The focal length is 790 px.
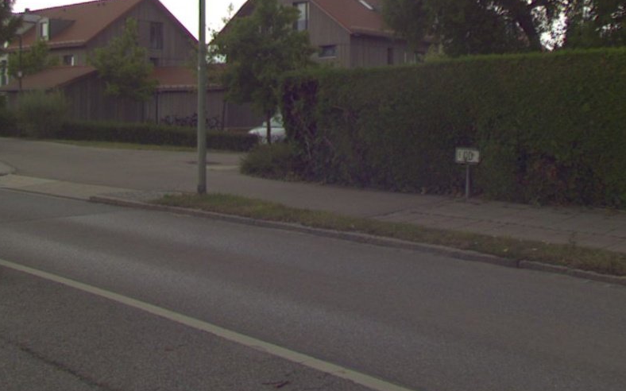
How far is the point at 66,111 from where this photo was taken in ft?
98.5

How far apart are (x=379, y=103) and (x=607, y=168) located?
3520 mm

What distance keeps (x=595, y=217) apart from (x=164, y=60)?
5507 cm

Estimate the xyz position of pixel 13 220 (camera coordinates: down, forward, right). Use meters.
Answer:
(0.33, 10.68, -4.06)

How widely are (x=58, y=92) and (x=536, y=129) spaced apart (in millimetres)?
27162

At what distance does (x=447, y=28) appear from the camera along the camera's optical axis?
57.7 ft

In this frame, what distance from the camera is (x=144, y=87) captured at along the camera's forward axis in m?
34.6

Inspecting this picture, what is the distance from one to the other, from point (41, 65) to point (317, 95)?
28.5 m

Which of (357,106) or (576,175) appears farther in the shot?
(357,106)

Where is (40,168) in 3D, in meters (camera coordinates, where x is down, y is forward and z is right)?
(-0.60, 18.47, -6.41)

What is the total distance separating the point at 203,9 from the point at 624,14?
8398 millimetres

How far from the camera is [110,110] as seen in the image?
36.5 meters

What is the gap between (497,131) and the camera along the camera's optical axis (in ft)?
37.0

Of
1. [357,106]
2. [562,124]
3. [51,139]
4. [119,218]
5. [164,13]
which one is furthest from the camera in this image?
[164,13]

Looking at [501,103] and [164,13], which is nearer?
[501,103]

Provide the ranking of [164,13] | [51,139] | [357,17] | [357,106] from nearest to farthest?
1. [357,106]
2. [51,139]
3. [357,17]
4. [164,13]

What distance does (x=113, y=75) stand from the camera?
3395 cm

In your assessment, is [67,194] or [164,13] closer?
[67,194]

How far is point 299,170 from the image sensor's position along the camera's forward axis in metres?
14.8

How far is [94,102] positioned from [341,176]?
983 inches

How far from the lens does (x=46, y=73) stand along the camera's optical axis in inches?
1541

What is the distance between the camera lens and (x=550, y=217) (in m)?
10.6

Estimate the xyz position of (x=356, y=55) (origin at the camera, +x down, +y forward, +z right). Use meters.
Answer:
(-8.08, 46.58, 2.56)
